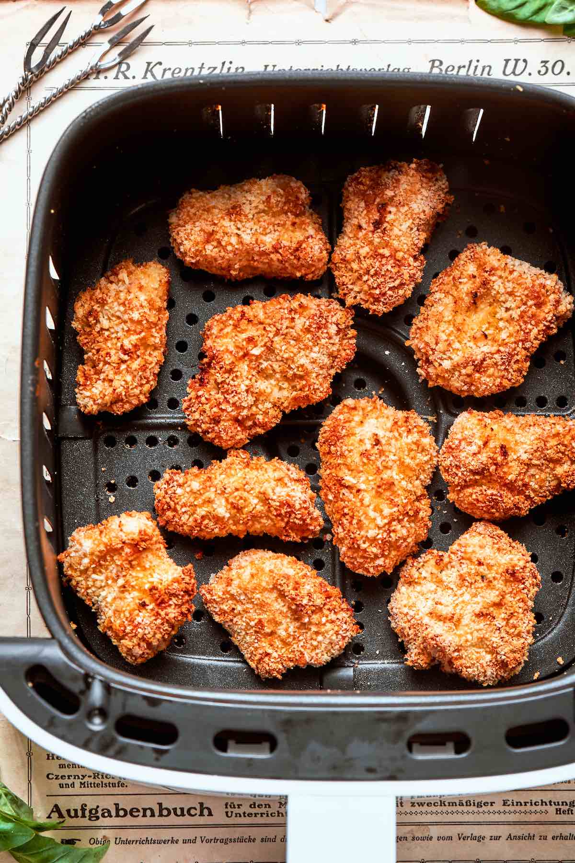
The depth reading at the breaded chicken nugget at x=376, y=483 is 437 mm.
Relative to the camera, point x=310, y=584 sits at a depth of 434 mm.
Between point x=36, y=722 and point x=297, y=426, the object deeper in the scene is point x=297, y=426.
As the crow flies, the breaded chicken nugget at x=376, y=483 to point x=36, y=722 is 149 mm.
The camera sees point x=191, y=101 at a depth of 409 mm.
